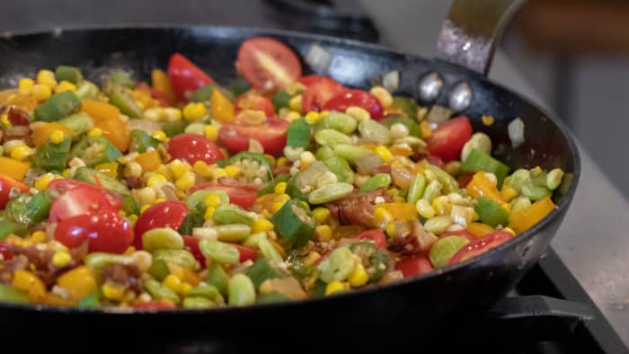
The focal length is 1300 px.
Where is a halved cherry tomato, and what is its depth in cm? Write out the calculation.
Location: (95, 232)
Opposite edges: (55, 229), (132, 234)
Apparent size = sqrt((132 - 55)^2 + (234 - 229)^2) = 77 px
Real size ≈ 2.7 cm
Distance = focal length * real size / apparent size = 1300 * 2.7 / 77 = 45.6 cm
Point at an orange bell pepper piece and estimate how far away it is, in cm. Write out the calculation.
Location: (530, 215)
Opposite edges: (510, 227), (553, 202)
Apparent size = sqrt((553 - 510)^2 + (227 - 202)^2) = 50 px
Real size ≈ 1.9 cm
Distance = focal length * real size / apparent size = 1300 * 1.9 / 50 = 49.4 cm
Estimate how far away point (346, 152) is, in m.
0.550
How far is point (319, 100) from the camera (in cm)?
61.0
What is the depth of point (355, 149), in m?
0.550
